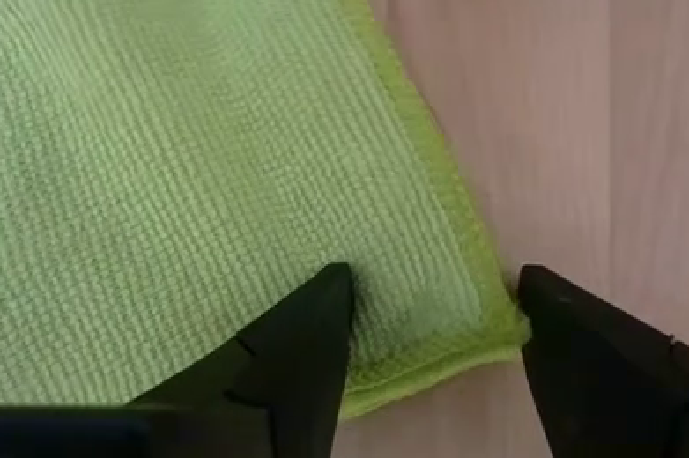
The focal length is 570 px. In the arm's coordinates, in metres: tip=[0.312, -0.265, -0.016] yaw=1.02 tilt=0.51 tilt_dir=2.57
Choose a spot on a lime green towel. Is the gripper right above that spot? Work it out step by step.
Lime green towel: at (124, 132)
Where the gripper would land: (431, 301)
Gap right in the image: about -0.056 m
Gap up in the image: about 0.030 m
Image right, in the arm's axes = (cos(yaw), sin(yaw)) = (cos(1.02), sin(1.02)) = (0.523, 0.852)
Image up, in the arm's axes = (-sin(yaw), cos(yaw)) = (-0.852, 0.523)
Move = gap right * image right + gap up * image up = -0.056 * (0.523, 0.852) + 0.030 * (-0.852, 0.523) = (-0.055, -0.032) m
Goal = tip + move = (0.312, -0.265) + (-0.055, -0.032) = (0.257, -0.297) m
Length of the move = sqrt((-0.055)^2 + (-0.032)^2) = 0.064 m
Lined up (within 0.02 m)? 0.064 >= 0.02, so no
